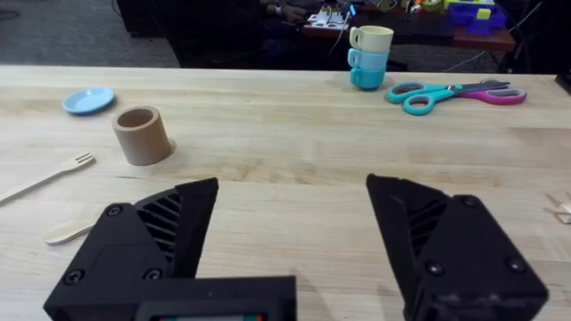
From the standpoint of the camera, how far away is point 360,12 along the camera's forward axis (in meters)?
1.207

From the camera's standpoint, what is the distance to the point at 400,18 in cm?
116.7

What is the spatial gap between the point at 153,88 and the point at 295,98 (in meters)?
0.263

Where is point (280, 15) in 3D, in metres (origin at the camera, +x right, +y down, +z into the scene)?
(-0.035, -0.555, 1.290)

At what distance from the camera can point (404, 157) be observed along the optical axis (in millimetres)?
437

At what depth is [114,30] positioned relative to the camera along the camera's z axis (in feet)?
11.344

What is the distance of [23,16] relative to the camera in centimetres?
386.5

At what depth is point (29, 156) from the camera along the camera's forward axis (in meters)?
0.451

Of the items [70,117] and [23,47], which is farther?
[23,47]

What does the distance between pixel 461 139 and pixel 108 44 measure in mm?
3525

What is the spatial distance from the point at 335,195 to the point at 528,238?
7.98 inches

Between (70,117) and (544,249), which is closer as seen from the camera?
(544,249)

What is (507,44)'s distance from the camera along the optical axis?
105.7 centimetres

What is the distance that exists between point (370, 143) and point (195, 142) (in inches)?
9.85

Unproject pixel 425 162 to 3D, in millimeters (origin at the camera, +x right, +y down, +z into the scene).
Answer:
(178, 9, 429)

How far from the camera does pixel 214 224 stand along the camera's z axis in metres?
0.356

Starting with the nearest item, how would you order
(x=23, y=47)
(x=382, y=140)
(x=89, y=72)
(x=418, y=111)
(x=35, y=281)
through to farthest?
(x=35, y=281)
(x=382, y=140)
(x=418, y=111)
(x=89, y=72)
(x=23, y=47)

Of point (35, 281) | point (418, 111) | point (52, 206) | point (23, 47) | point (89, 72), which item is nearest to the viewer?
point (35, 281)

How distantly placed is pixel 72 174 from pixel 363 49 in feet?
1.503

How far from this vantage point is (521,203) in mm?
372

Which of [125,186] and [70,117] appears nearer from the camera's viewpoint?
[125,186]

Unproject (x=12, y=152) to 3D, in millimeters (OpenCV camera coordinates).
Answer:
(-389, -5, 459)

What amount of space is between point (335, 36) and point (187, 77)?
0.665 metres
